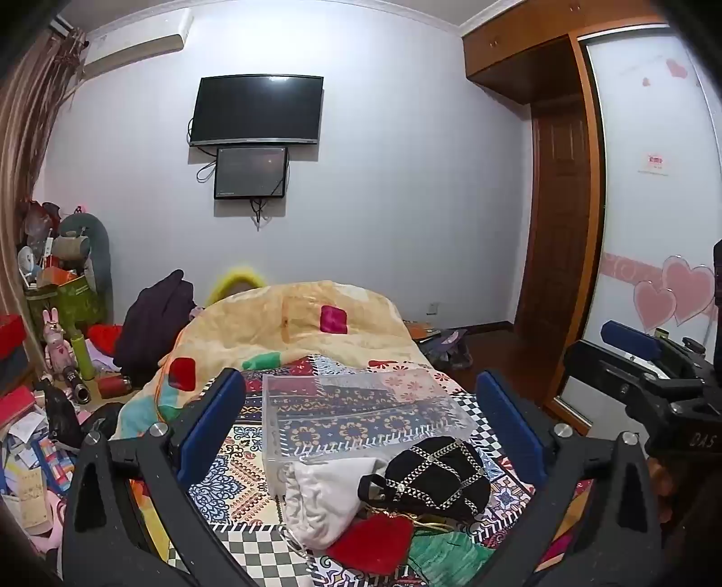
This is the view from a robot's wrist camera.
What's the camera depth reading for pixel (300, 189)? Round it. Spell it out. Answer: Five feet.
If you stretched a string from pixel (462, 129) straight to pixel (191, 101), how long would it be? Round it. Spell it out. Answer: Six feet.
i need the depth for pixel (293, 445)
Round it. Spell it out. Answer: One foot.
Depth to pixel (462, 129), please. Round it. Spell it out. Answer: Five feet.
For this image, determine the depth of pixel (191, 101). Round it. Spell it out. Answer: Four feet.
Looking at this photo, what's the depth of pixel (336, 183)? Round it. Spell it out. Answer: Five feet.
Where along the depth axis is pixel (422, 301), counting from the camera? Round it. Spell it out. Answer: Six feet.
